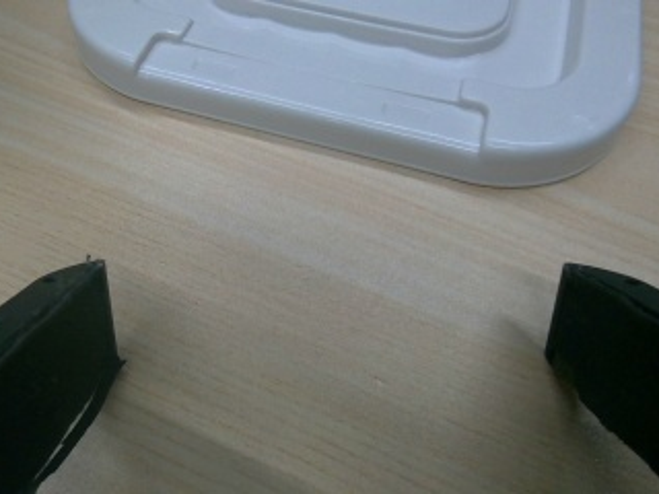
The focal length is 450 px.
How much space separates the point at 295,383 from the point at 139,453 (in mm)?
34

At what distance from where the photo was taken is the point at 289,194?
0.378 ft

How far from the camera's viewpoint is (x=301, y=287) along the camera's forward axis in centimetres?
10.4

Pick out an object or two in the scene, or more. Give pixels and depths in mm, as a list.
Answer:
- white lid [429, 93]: 121 mm

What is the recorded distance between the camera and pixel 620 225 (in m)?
0.118

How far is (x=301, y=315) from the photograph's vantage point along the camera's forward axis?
0.101 m

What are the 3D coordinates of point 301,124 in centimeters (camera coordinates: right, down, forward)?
(-0.8, -3.2, 11.8)

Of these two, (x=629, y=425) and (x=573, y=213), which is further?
(x=573, y=213)

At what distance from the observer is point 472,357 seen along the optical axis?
10.0 cm

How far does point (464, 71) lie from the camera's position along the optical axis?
13.1 centimetres

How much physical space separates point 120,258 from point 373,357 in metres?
0.064

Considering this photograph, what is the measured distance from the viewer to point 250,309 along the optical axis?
3.95 inches

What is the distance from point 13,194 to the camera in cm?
10.9

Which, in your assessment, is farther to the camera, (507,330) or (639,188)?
(639,188)

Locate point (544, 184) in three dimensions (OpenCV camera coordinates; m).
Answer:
(0.056, -0.016, 0.122)

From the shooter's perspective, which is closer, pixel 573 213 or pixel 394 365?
pixel 394 365

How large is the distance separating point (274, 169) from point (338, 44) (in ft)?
0.149

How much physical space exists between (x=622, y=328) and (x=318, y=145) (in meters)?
0.081
